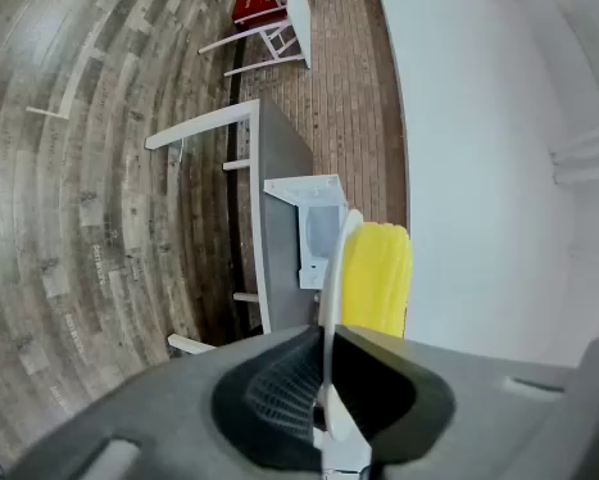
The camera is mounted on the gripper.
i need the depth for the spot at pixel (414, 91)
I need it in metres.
That's 0.985 metres.
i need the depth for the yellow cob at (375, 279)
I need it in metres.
That's 0.126 metres.
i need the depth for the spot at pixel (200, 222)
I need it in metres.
That's 1.333 metres.
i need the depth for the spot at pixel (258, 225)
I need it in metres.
That's 0.674 metres.
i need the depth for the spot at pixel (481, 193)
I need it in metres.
That's 0.946 metres.
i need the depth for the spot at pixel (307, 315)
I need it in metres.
That's 1.123 metres.
